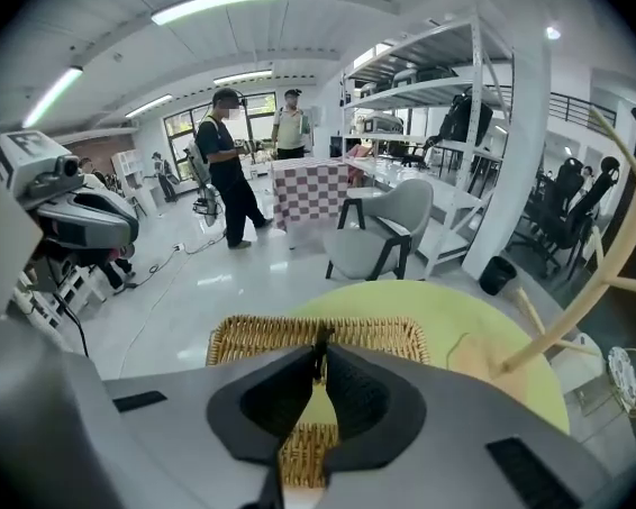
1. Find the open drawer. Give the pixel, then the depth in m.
I can't see the open drawer here.
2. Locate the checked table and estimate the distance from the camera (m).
(315,190), 1.42 metres
